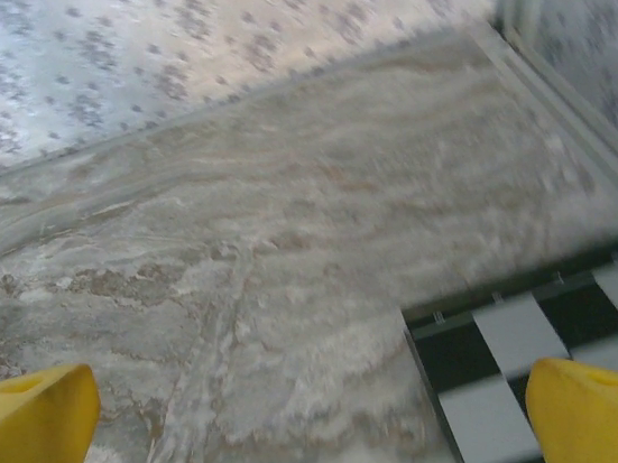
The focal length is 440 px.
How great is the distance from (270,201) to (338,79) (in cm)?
19.4

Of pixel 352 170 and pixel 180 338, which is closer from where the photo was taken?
pixel 180 338

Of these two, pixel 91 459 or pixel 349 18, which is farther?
pixel 349 18

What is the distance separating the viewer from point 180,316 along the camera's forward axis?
37.7 cm

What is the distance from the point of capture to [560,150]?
15.27 inches

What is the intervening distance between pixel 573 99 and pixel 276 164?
0.32m

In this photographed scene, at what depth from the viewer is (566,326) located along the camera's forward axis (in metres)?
0.26

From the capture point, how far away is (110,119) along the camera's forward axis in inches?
21.97

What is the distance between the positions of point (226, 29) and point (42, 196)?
0.29 metres

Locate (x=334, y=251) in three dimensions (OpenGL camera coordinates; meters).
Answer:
(0.022, -0.017, -0.380)

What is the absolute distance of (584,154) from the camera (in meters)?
0.38

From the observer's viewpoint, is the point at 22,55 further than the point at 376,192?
Yes

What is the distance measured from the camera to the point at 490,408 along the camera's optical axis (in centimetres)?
24.6

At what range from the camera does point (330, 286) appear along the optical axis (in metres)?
0.36

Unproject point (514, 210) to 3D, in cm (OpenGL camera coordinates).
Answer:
(17.1, 1.8, -36.4)

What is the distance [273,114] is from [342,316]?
0.889 ft

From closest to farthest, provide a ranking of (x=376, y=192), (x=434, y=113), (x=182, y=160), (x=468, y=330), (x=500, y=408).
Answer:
(x=500, y=408) < (x=468, y=330) < (x=376, y=192) < (x=434, y=113) < (x=182, y=160)

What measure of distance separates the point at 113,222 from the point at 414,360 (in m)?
0.34

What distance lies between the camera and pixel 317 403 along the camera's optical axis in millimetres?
310

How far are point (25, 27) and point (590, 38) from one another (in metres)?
0.59

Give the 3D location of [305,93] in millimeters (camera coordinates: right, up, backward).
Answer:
(-4, 165, -519)

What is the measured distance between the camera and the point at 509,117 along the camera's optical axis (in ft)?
1.39

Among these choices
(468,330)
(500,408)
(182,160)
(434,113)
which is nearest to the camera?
(500,408)
